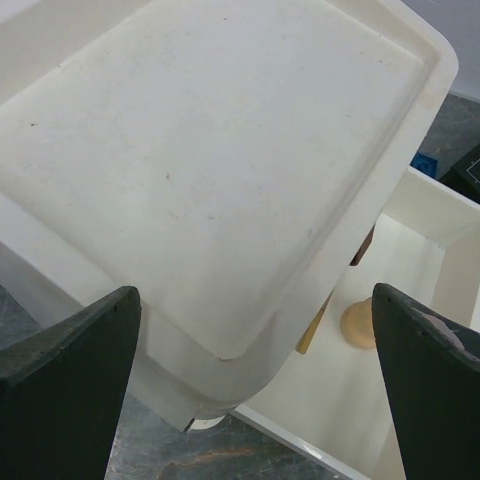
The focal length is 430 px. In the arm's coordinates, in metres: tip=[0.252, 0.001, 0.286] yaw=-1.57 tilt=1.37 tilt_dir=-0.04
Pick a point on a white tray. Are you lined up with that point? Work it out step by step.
White tray: at (319, 409)
Where the gripper would land, going straight down: (237, 328)
Offset right in the image ≈ 0.085 m
Offset up in the image ≈ -0.013 m
Image right, in the arm's axes = (cos(yaw), sin(yaw)) = (cos(-1.57), sin(-1.57)) = (0.001, -1.000)
Image up, in the arm's axes = (-sin(yaw), cos(yaw)) = (1.000, 0.001)
Move = offset right × image right + offset up × image up = 0.085 × (0.001, -1.000) + (-0.013) × (1.000, 0.001) = (-0.013, -0.085) m
Goal = tip + move = (0.252, 0.001) + (-0.013, -0.085) = (0.239, -0.084) m
Distance to move = √((-0.013)² + (-0.085)²) = 0.086 m
Lined up (within 0.02 m)? 0.086 ≥ 0.02, so no
